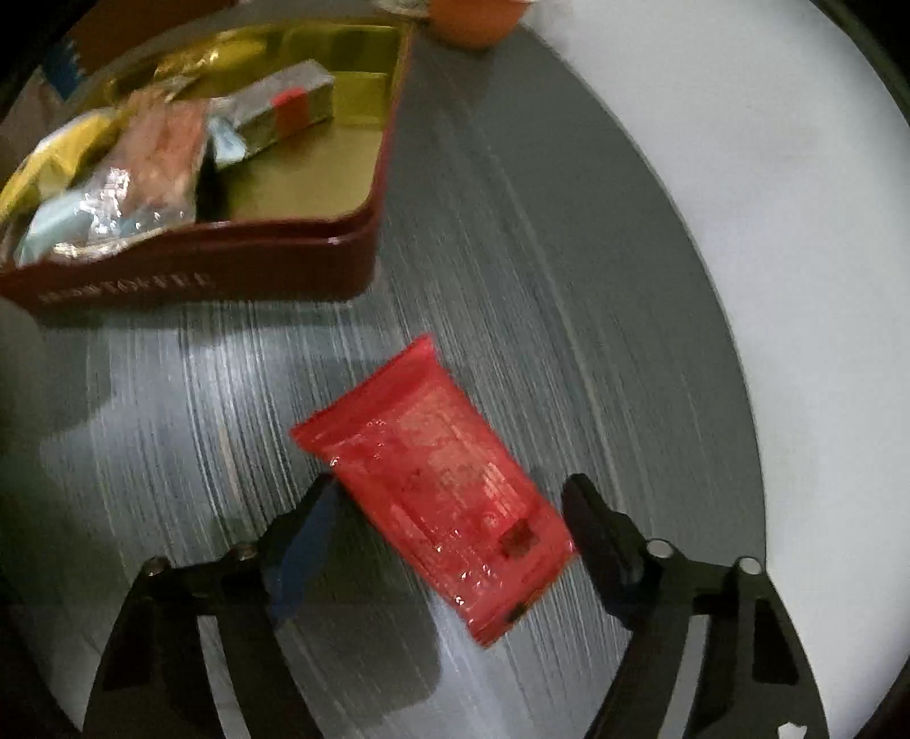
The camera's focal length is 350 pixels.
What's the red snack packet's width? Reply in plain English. The width across the red snack packet works out to 5.1 centimeters.
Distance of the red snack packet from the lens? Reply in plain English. Measured from the camera, the red snack packet is 11.4 centimeters away.
